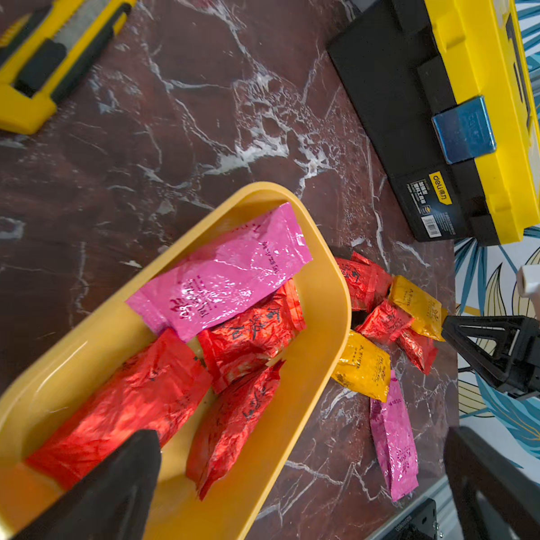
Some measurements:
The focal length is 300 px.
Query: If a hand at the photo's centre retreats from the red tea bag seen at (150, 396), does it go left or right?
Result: right
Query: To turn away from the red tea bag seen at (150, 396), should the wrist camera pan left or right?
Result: right
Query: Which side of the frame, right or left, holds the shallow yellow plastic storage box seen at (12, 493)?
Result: left
